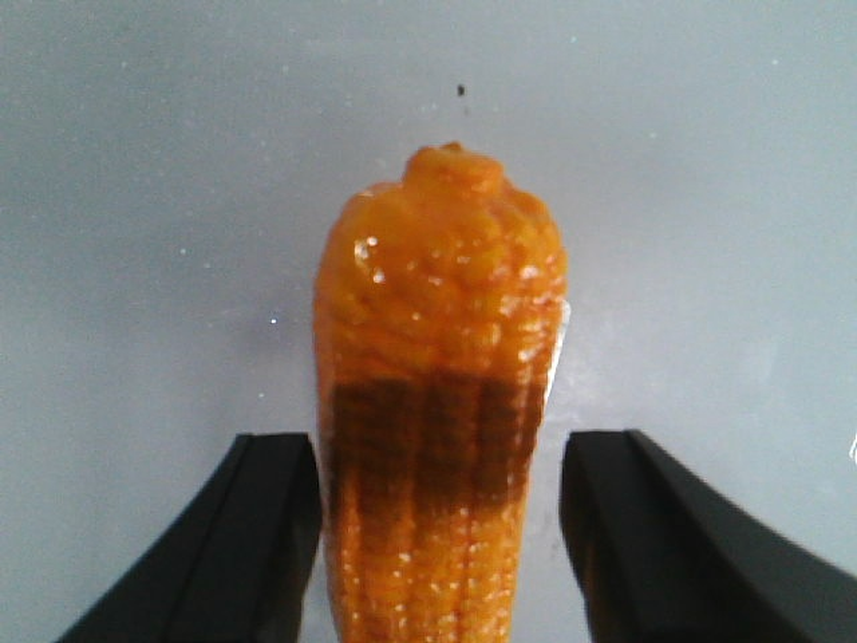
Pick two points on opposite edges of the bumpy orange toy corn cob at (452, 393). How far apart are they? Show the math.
Real size ≈ 3.7 cm
Opposite edges: (319, 393), (544, 393)
Size in pixels = 544 - 319 = 225 px
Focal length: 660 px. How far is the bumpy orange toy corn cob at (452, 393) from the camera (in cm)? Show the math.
Distance from the camera = focal length × real size / size in pixels = 660 × 3.7 / 225 = 10.9 cm
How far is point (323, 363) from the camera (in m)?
0.11
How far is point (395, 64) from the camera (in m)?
0.13
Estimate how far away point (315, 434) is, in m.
0.15
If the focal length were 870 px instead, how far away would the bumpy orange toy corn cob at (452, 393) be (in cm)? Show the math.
Distance from the camera = focal length × real size / size in pixels = 870 × 3.7 / 225 = 14.3 cm
